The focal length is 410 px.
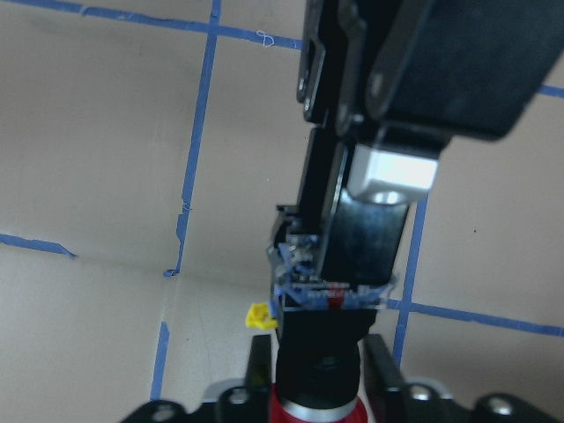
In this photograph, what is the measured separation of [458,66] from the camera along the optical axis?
7.6 cm

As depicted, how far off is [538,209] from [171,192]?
380 millimetres

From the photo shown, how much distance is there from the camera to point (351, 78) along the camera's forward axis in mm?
99

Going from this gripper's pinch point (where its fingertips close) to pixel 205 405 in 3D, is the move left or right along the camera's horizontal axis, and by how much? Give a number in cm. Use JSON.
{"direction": "left", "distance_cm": 3.5}

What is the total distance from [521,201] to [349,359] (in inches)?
14.67

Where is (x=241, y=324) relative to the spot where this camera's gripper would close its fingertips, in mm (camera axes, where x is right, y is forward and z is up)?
(-56, 258, -57)

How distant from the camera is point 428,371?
42.3 centimetres

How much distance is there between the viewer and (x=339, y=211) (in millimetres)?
109

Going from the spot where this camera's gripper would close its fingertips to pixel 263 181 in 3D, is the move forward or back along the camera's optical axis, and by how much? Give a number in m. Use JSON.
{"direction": "forward", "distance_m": 0.257}

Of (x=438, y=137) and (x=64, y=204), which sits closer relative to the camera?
(x=438, y=137)

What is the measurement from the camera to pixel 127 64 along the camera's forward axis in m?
0.414

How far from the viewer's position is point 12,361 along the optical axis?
412mm

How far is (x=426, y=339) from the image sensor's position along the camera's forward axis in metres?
0.422

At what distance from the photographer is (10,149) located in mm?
411

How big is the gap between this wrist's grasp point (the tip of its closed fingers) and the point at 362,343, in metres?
0.019

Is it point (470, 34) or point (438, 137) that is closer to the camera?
point (470, 34)

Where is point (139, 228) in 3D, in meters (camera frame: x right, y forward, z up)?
(-0.147, 0.415, -0.016)

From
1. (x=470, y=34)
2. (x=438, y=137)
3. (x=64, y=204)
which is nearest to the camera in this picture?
(x=470, y=34)

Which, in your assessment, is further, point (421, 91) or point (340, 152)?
point (340, 152)

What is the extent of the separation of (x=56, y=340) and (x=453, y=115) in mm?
450

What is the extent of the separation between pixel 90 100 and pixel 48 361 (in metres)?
0.269

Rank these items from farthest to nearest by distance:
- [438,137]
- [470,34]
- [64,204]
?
[64,204] > [438,137] > [470,34]

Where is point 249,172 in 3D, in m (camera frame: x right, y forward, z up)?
(-0.035, 0.417, 0.042)

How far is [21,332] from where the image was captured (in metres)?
0.412

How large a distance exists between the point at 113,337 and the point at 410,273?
1.017 feet

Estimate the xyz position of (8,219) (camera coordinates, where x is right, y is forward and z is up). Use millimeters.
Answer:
(-279, 411, -7)

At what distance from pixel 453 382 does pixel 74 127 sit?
18.43 inches
